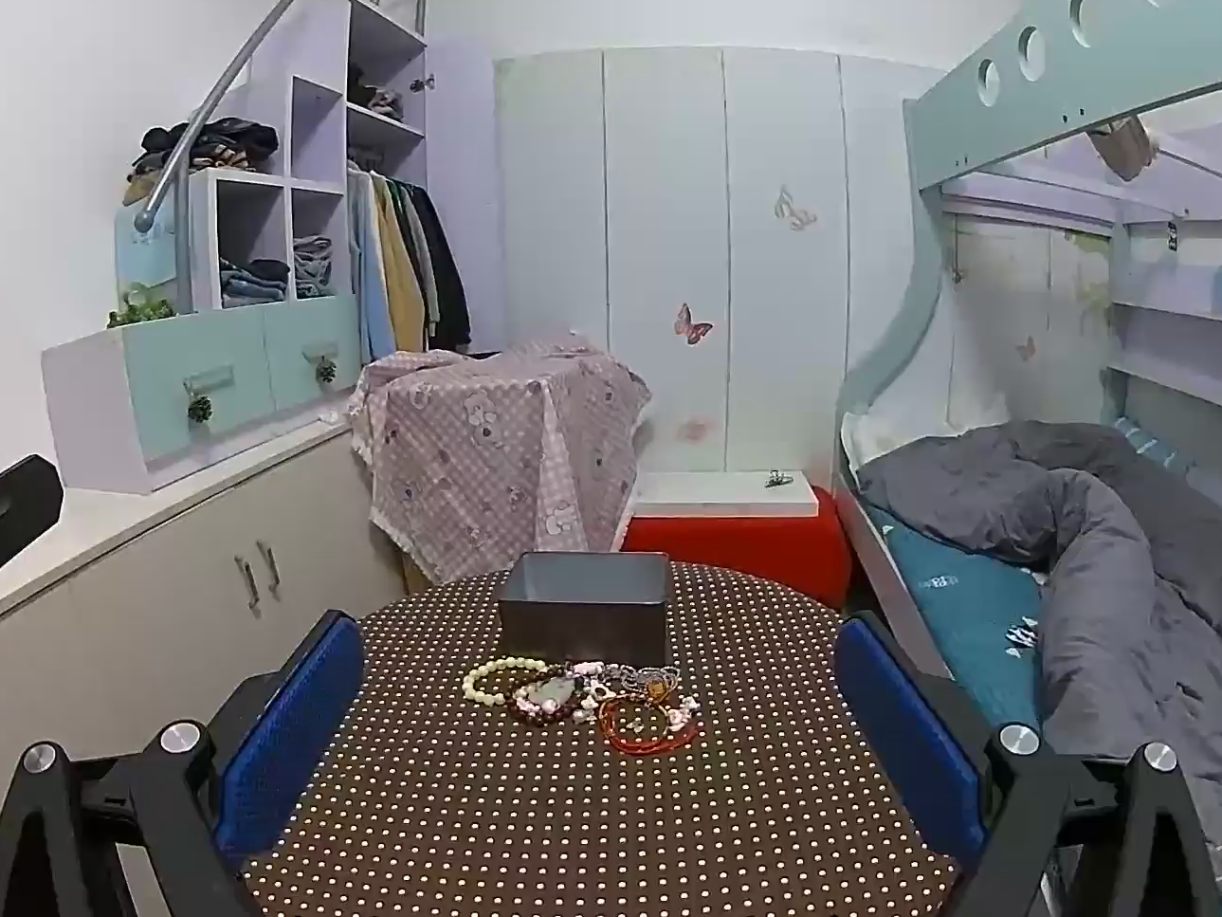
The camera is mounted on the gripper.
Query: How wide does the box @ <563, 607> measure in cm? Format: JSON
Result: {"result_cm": 14.1}
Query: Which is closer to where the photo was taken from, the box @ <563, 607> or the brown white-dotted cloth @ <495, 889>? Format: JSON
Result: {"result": "brown white-dotted cloth"}
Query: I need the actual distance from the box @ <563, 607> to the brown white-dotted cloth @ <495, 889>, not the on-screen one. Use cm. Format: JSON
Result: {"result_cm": 24.6}
